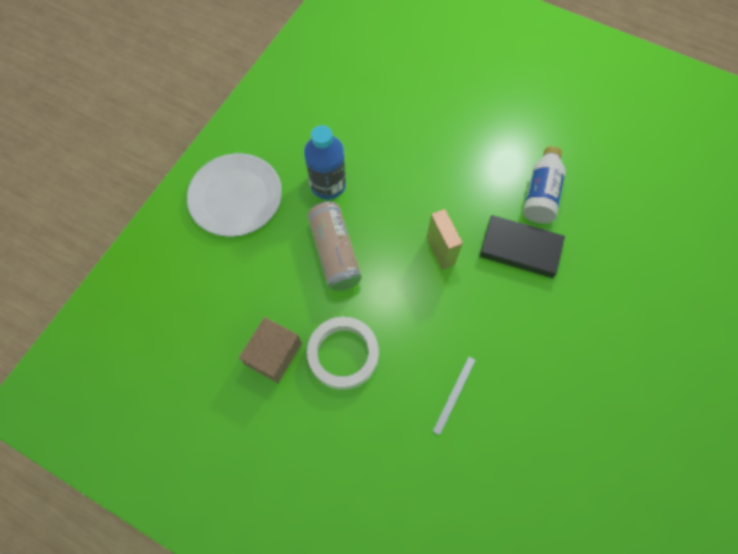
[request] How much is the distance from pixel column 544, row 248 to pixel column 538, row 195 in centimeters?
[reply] 8cm
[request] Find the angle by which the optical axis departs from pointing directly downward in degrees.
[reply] 22 degrees
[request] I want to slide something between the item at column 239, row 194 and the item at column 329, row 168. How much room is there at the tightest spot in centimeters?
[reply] 5cm
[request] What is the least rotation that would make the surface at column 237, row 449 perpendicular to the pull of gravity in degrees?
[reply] 0 degrees
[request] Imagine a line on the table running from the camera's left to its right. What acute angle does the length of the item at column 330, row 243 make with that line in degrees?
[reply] 73 degrees
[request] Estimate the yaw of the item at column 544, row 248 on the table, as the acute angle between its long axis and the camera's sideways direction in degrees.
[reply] 18 degrees
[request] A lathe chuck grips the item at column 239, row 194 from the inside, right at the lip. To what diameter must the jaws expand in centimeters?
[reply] 15cm
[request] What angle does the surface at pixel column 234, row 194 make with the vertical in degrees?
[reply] 90 degrees
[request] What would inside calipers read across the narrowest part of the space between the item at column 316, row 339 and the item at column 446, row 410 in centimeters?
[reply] 11cm
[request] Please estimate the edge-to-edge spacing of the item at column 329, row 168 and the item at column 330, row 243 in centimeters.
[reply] 3cm
